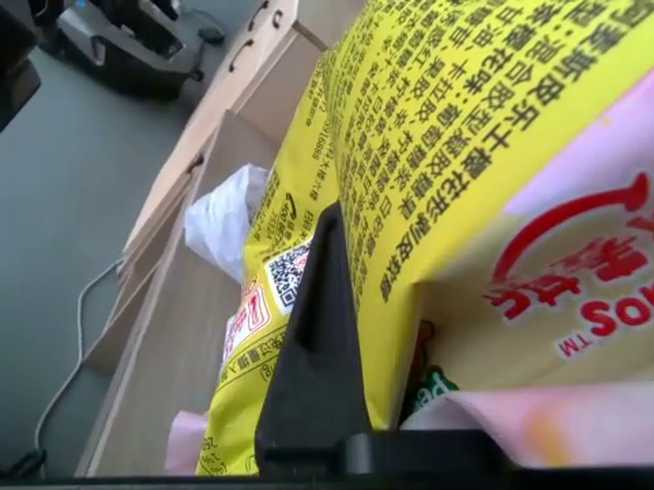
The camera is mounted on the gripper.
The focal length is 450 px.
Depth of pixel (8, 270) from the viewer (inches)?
46.9 in

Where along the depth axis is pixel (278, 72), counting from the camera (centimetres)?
99.4 cm

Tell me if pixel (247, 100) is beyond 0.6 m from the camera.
yep

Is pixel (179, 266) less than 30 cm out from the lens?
nope

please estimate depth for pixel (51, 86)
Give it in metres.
1.700 m

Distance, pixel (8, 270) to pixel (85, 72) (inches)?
41.3 in

